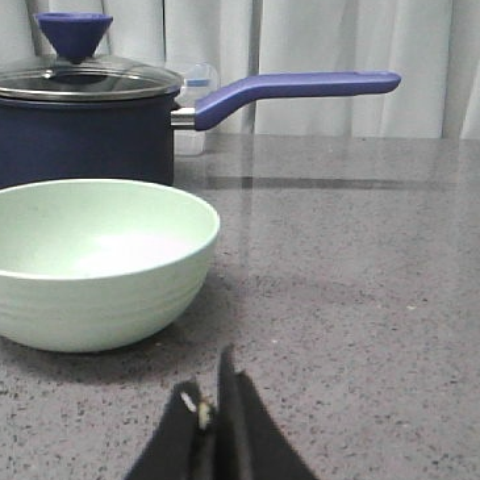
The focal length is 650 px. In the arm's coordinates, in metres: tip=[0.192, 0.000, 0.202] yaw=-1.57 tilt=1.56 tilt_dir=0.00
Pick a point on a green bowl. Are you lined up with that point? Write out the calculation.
Green bowl: pixel (70, 266)
Going straight down, the gripper lands: below the image
Error right in the image ≈ -0.083 m
Error up in the image ≈ 0.248 m
Image right, in the arm's axes = (cos(yaw), sin(yaw)) = (cos(-1.57), sin(-1.57)) = (0.001, -1.000)
Image up, in the arm's axes = (-sin(yaw), cos(yaw)) = (1.000, 0.001)
Move = error right × image right + error up × image up = -0.083 × (0.001, -1.000) + 0.248 × (1.000, 0.001) = (0.248, 0.083) m
New position = tip + move = (0.192, 0.000) + (0.248, 0.083) = (0.440, 0.083) m
Length of the move = √(0.248² + 0.083²) = 0.262 m
Lined up (within 0.02 m)? 0.262 ≥ 0.02, so no
